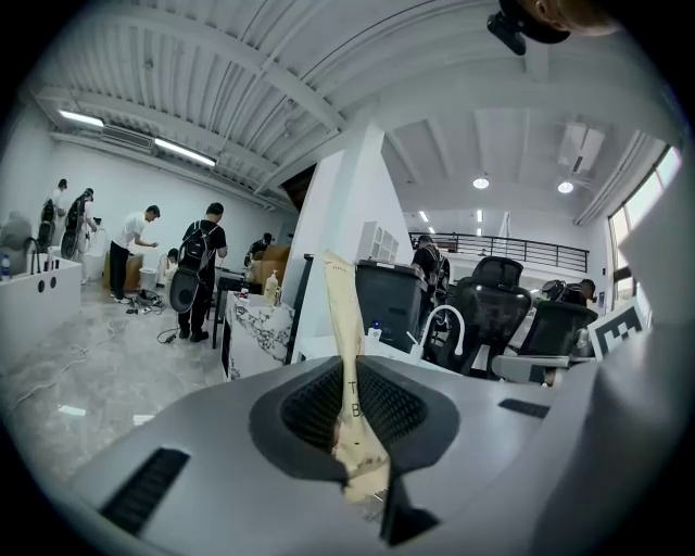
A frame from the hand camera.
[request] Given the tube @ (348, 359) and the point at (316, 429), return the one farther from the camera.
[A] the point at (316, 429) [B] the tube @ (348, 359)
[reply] [B]
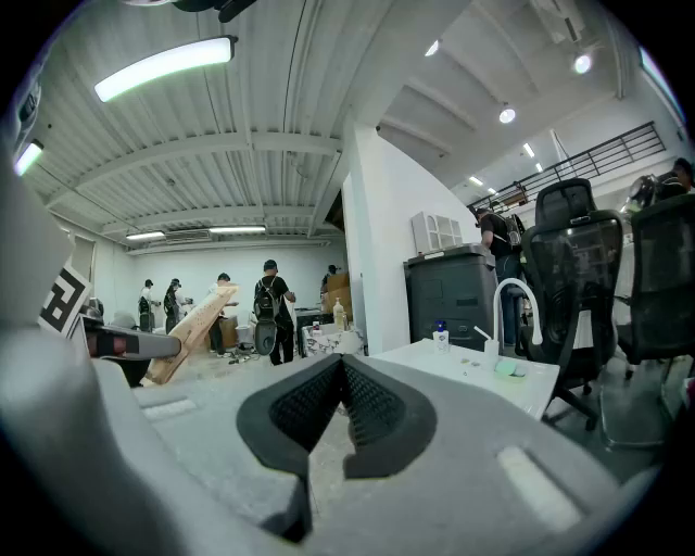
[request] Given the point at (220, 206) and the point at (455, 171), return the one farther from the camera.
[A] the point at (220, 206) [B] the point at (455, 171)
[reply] [B]
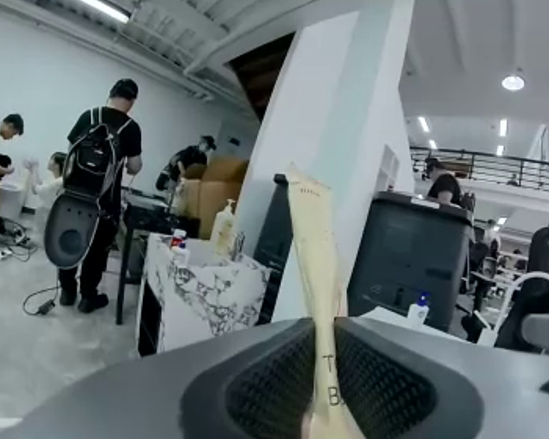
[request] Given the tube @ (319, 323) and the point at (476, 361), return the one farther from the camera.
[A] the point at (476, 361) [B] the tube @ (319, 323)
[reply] [B]
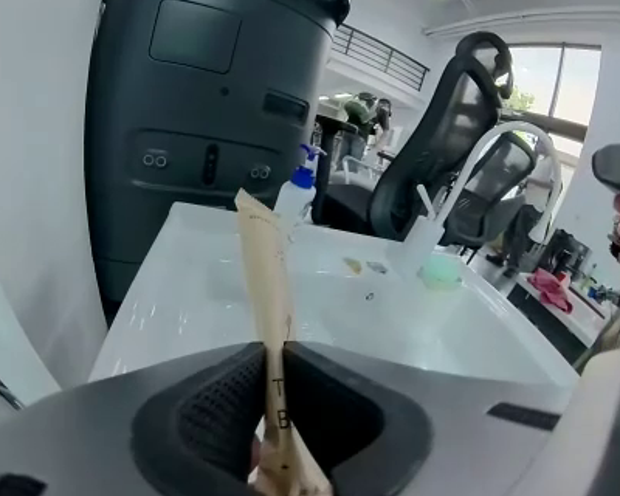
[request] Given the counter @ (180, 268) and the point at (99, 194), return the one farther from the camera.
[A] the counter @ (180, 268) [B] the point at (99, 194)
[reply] [B]
